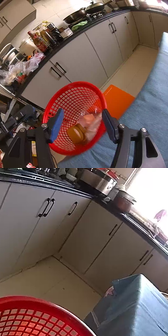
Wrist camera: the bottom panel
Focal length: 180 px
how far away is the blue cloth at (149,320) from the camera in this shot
Roughly 423 millimeters
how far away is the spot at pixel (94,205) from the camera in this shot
Roughly 1705 millimeters
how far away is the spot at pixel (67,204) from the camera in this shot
Roughly 1302 millimeters
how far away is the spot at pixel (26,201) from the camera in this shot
Roughly 829 millimeters
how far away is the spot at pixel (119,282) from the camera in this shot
Roughly 782 millimeters
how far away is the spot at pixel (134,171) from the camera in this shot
Roughly 2020 millimeters
